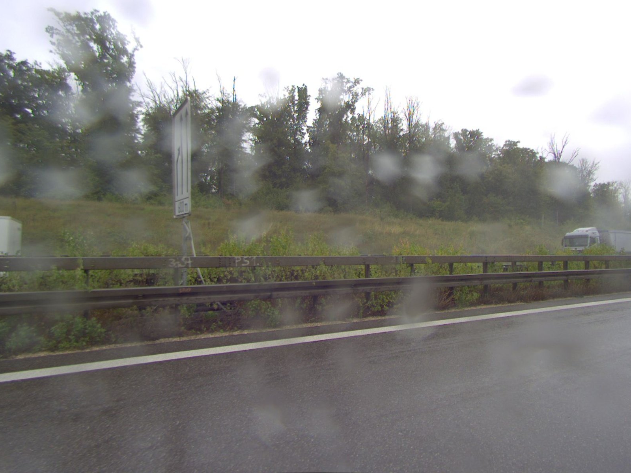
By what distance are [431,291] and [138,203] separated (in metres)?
32.0

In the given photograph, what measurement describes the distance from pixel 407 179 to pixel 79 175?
57267mm

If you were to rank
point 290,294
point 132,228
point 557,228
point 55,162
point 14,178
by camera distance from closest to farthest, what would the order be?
point 290,294 → point 132,228 → point 14,178 → point 55,162 → point 557,228

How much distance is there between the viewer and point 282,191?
56.4m

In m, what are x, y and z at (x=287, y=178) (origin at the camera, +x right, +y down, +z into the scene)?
(-5.46, -10.82, 75.74)

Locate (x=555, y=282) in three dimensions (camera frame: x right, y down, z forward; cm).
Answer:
(822, 150, 1312)

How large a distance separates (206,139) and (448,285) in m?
7.08

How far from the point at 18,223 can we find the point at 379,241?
30932 mm

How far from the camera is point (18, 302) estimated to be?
5.28 m

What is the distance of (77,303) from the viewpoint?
5.58 m

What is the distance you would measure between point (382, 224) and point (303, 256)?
38.4 m

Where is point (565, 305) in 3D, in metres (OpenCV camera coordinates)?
(5.98, 1.58, 9.16)

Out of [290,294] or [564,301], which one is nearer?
[290,294]

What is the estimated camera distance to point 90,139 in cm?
4400

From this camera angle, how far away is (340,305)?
7965 mm

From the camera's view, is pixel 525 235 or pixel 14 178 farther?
pixel 525 235

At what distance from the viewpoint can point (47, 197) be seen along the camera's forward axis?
3226 cm

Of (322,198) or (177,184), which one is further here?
(322,198)

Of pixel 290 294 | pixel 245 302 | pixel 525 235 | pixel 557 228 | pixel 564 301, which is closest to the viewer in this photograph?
pixel 290 294

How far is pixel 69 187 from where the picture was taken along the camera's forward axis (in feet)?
117

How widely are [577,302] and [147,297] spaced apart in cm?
984

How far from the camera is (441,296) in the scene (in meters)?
9.33

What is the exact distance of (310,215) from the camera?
42.6 meters
